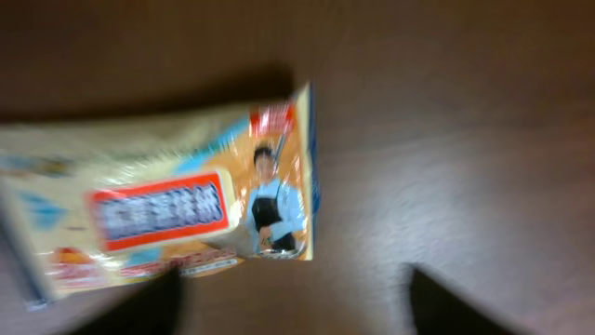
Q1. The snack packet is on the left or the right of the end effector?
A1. Left

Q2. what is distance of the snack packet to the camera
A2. 0.201 m

